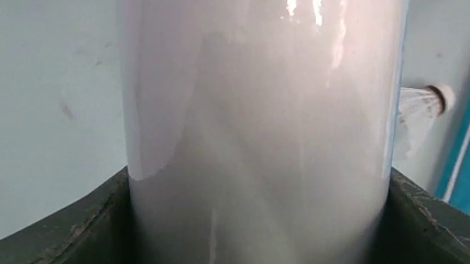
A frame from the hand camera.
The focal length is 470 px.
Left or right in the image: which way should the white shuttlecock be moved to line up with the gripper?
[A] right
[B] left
[B] left
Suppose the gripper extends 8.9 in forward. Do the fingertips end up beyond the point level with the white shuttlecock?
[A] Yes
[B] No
[A] Yes
